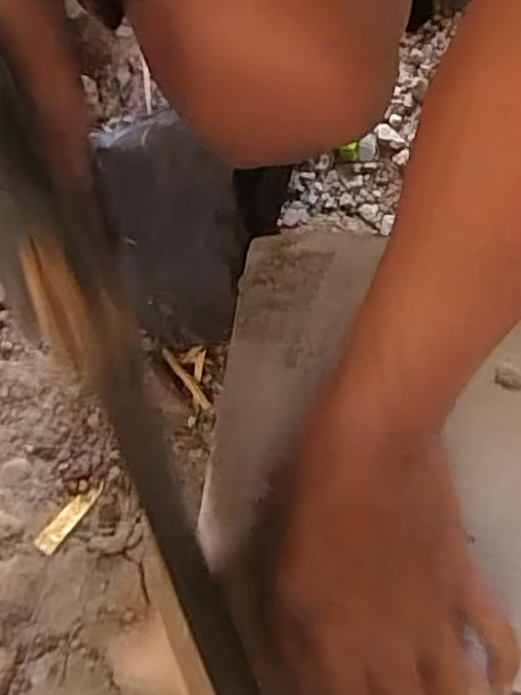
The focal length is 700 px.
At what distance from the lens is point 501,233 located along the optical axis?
0.689 feet

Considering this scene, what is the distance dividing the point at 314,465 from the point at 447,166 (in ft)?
0.436

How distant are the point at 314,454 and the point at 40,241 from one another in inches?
5.22

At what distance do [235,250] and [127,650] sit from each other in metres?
0.245

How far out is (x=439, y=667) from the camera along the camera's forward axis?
0.289 metres

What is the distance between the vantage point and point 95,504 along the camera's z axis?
55.7 centimetres

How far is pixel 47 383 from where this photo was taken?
57.4 centimetres

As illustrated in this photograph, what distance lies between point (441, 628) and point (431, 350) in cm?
11.8

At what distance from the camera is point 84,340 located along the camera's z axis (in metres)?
0.230

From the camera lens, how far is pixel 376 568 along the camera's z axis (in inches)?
11.17

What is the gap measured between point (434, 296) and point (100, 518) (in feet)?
1.284

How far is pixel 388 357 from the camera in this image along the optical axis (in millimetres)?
255

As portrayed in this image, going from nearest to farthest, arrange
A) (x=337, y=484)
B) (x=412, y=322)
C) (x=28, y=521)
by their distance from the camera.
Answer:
(x=412, y=322) < (x=337, y=484) < (x=28, y=521)

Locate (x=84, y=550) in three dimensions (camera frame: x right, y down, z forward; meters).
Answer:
(-0.126, 0.146, 0.549)

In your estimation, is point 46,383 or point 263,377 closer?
point 263,377

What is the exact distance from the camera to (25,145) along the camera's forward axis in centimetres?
22.4

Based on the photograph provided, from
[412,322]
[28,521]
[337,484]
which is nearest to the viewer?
[412,322]

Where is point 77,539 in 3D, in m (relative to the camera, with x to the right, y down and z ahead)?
(-0.132, 0.138, 0.551)

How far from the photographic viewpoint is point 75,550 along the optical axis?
0.549 meters

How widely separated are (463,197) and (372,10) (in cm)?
11.9

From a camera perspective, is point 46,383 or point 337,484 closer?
point 337,484

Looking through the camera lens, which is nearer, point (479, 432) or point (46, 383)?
point (479, 432)

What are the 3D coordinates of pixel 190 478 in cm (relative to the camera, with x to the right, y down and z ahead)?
(-5.1, 9.8, 55.9)
